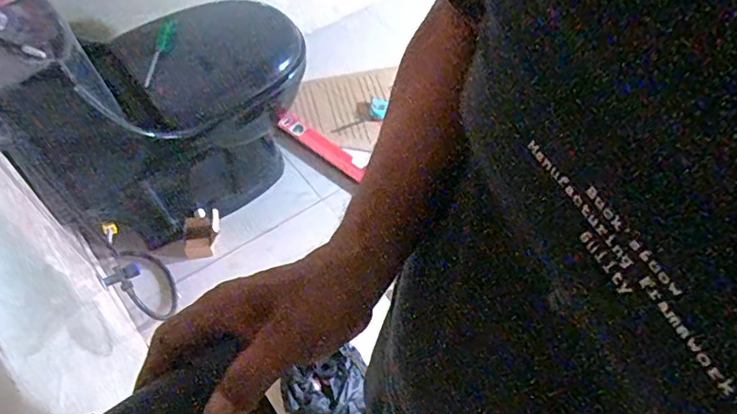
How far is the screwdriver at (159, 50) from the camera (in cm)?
116.2
